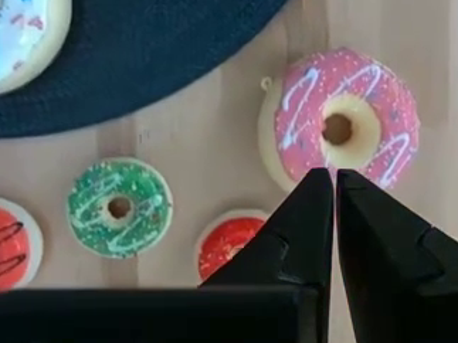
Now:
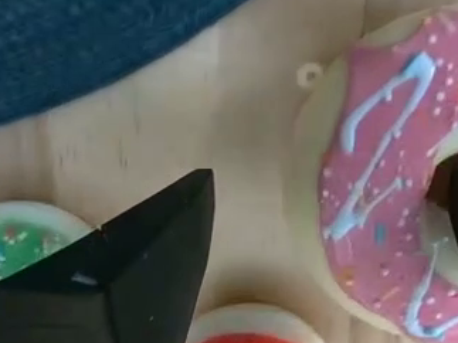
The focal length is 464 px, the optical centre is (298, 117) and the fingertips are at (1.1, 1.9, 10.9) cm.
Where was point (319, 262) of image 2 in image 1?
[277, 164]
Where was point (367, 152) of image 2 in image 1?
[294, 109]
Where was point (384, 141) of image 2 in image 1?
[300, 104]
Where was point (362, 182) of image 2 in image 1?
[293, 122]
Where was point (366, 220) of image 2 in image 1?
[296, 139]
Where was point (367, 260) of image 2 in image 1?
[299, 157]
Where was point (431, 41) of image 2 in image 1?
[315, 63]
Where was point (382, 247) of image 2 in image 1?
[304, 151]
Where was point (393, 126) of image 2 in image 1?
[303, 97]
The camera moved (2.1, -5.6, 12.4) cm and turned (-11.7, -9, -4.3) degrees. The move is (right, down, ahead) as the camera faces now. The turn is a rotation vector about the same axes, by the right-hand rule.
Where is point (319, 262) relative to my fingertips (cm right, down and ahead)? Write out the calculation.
Match in image 1: (277, 164)
Lens distortion: small
Corrected for the turn = (277, 164) rotated by (11.7, 9, 4.3) degrees = (350, 70)
Shift in y = 70 - 262 = -192 px
Pixels from centre = 70 - 117 = -47 px
Depth = (focal length · move down - pixels from centre · move ahead) / shift = (464 · (-5.6) - (-47) · 12.4) / (-192) = (-2598.4 - (-582.8)) / (-192) = -2015.6 / (-192) = 10.5 cm
Right of the camera = (x - centre x) · depth / focal length = (319 - 298) · 10.5 / 464 = 0.5 cm
Down from the camera = (y - centre y) · depth / focal length = (262 - 117) · 10.5 / 464 = 3.3 cm
From the fingertips = (right, down, depth) - fingertips = (0.5, 3.3, 10.5) - (1.1, 1.9, 10.9) = (-0.6, 1.4, -0.4) cm
Between the fingers? maybe
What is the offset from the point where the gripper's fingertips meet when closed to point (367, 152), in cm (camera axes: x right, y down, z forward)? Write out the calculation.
Match in image 1: (294, 109)
Lens distortion: small
Corrected for the turn = (294, 109) rotated by (11.7, 9, 4.3) degrees = (373, 14)
Shift in y = 14 - 152 = -138 px
Pixels from centre = 14 - 117 = -103 px
Depth = (focal length · move down - pixels from centre · move ahead) / shift = (464 · (-5.6) - (-103) · 12.4) / (-138) = (-2598.4 - (-1277.2)) / (-138) = -1321.2 / (-138) = 9.6 cm
Right of the camera = (x - centre x) · depth / focal length = (367 - 298) · 9.6 / 464 = 1.4 cm
Down from the camera = (y - centre y) · depth / focal length = (152 - 117) · 9.6 / 464 = 0.7 cm
From the fingertips = (right, down, depth) - fingertips = (1.4, 0.7, 9.6) - (1.1, 1.9, 10.9) = (0.3, -1.2, -1.3) cm
Between the fingers? maybe
